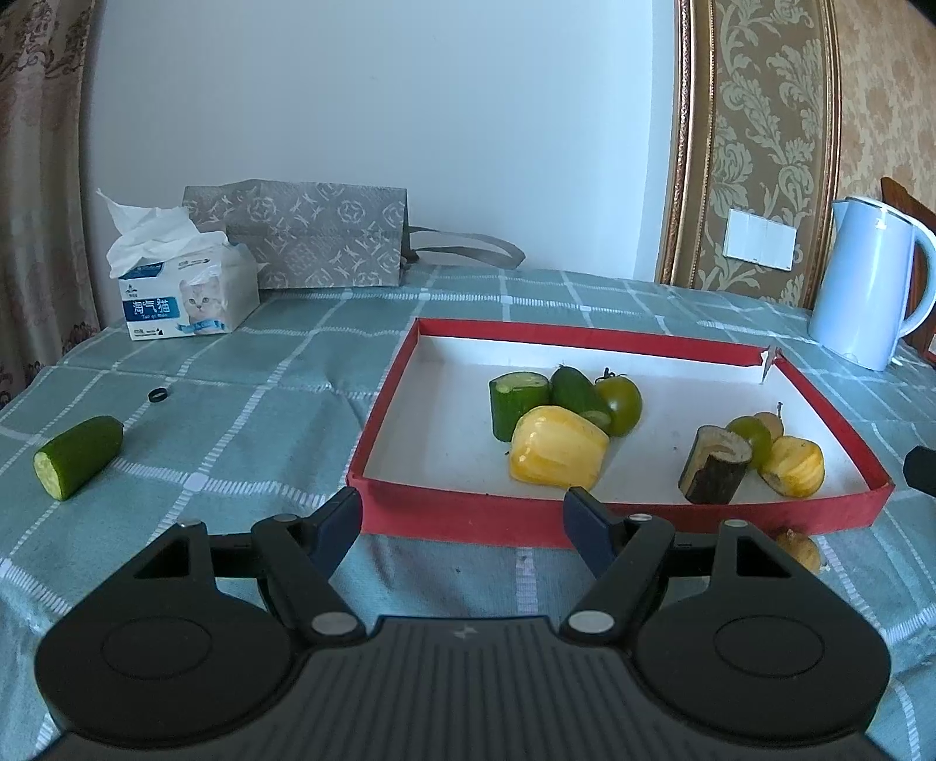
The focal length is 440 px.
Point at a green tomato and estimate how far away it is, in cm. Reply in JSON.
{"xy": [622, 401], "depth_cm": 24.8}
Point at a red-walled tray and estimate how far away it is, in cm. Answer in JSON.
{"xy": [388, 404], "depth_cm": 24.7}
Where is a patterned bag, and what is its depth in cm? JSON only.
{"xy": [310, 240], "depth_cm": 47.0}
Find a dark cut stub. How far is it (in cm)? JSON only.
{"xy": [717, 466], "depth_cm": 19.4}
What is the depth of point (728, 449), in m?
0.198
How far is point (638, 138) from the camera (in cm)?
66.2
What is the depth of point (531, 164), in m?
0.697
